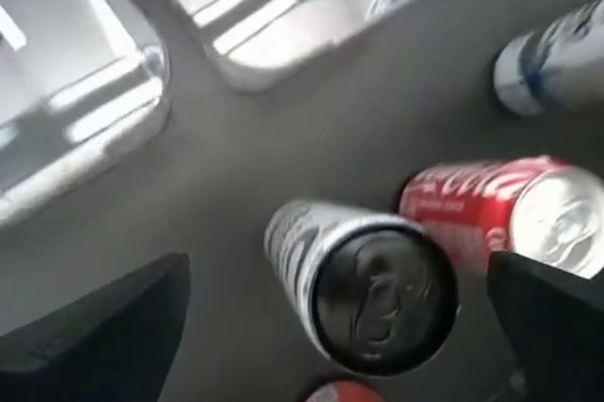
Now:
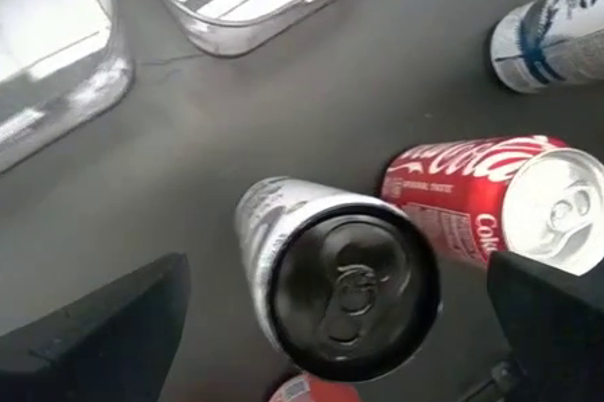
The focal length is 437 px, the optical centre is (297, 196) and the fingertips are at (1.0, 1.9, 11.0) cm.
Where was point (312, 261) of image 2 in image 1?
[347, 272]
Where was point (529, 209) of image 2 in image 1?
[534, 223]
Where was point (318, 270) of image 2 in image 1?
[352, 280]
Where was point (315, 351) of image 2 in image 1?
[354, 350]
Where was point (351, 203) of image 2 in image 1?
[378, 223]
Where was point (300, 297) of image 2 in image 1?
[338, 304]
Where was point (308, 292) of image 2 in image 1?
[345, 299]
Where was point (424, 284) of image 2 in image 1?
[443, 290]
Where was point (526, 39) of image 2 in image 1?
[526, 68]
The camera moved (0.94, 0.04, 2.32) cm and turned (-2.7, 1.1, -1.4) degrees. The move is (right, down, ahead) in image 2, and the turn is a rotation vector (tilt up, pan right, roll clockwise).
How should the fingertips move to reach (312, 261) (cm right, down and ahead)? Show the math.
Same point in image 1: (347, 272)
Lens distortion: small
With the camera's turn undone = (347, 272) rotated by (2.7, -1.1, 1.4) degrees = (337, 252)
Disparity in x = 337 − 312 = 25 px
Pixels from centre = 337 − 297 = 40 px
Depth = (focal length × move right − pixels from centre × move ahead) / disparity = (437 × 0.94 − 40 × 2.32) / 25 = (410.78 − 92.8) / 25 = 317.98 / 25 = 12.7 cm
Right of the camera = (x − centre x) × depth / focal length = (312 − 297) × 12.7 / 437 = 0.4 cm
Down from the camera = (y − centre y) × depth / focal length = (261 − 196) × 12.7 / 437 = 1.9 cm
Offset = (right, down, depth) − fingertips = (0.4, 1.9, 12.7) − (1.0, 1.9, 11.0) = (-0.6, 0.0, 1.7) cm
Between the fingers? no
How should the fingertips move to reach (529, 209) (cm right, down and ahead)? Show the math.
Same point in image 1: (534, 223)
Lens distortion: small
With the camera's turn undone = (534, 223) rotated by (2.7, -1.1, 1.4) degrees = (522, 208)
Disparity in x = 522 − 529 = -7 px, too small to triangulate
Estimated depth ≈ 17.7 cm
Right of the camera = (x − centre x) × depth / focal length = (529 − 297) × 17.7 / 437 = 9.4 cm
Down from the camera = (y − centre y) × depth / focal length = (209 − 196) × 17.7 / 437 = 0.5 cm
Offset = (right, down, depth) − fingertips = (9.4, 0.5, 17.7) − (1.0, 1.9, 11.0) = (8.4, -1.4, 6.7) cm
Between the fingers? no
